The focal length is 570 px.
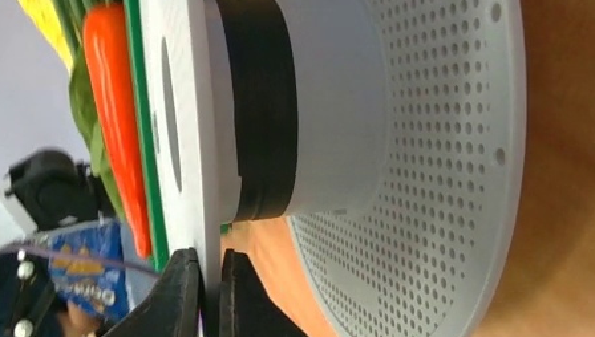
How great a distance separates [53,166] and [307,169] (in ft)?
1.535

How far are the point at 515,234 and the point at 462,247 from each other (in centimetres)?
3.6

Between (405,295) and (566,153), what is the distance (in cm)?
5.8

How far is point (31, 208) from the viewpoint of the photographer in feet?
1.847

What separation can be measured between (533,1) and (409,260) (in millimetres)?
76

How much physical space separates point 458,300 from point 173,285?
0.079 meters

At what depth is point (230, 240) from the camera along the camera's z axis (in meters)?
0.434

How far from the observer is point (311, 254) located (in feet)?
0.778

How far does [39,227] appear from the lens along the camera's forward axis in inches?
22.51

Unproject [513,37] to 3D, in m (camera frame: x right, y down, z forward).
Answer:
(0.044, -0.027, 0.127)

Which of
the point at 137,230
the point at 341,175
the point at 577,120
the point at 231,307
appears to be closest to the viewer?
the point at 231,307

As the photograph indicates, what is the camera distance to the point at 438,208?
0.520ft

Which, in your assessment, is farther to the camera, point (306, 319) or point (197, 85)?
point (306, 319)

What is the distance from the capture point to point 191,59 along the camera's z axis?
111 mm

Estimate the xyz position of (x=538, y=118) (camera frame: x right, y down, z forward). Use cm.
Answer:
(6.3, -1.3, 16.3)

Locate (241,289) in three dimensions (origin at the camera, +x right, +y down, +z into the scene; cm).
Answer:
(-1.1, 2.3, 10.7)

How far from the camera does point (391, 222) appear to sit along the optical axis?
18.1cm

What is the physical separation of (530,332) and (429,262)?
0.043 metres

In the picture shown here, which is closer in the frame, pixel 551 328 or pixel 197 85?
pixel 197 85

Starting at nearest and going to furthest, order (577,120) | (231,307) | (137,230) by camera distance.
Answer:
(231,307) → (577,120) → (137,230)

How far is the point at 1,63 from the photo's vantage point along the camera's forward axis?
795 millimetres

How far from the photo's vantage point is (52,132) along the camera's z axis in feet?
2.911
